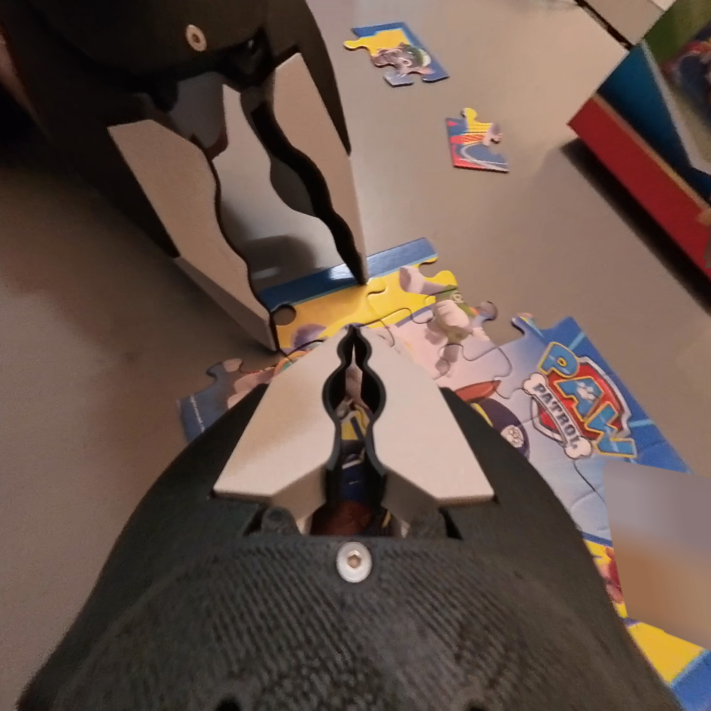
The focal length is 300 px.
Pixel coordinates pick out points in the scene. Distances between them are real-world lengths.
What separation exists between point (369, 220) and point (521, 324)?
0.12 m

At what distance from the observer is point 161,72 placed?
0.309 feet

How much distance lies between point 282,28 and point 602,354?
0.751ft

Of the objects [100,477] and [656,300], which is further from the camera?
[656,300]

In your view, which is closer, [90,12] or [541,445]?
[90,12]

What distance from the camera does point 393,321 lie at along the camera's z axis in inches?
7.04

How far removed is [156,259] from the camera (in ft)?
0.58

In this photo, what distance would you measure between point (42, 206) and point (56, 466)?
160mm

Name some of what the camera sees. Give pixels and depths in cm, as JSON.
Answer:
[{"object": "jigsaw", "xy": [481, 365], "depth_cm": 17.4}]

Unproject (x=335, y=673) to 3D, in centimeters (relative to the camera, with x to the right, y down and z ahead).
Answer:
(-0.3, 4.2, 3.9)

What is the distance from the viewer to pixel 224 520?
0.06 metres

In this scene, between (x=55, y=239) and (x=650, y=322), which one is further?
(x=650, y=322)

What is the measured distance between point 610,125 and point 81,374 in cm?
38.1

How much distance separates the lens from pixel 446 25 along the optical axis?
303mm

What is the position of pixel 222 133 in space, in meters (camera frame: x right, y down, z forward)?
(-0.067, -0.111, 0.149)

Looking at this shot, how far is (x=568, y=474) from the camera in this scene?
15.7 centimetres

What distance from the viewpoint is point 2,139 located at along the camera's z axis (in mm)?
198

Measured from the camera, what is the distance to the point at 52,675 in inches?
1.63
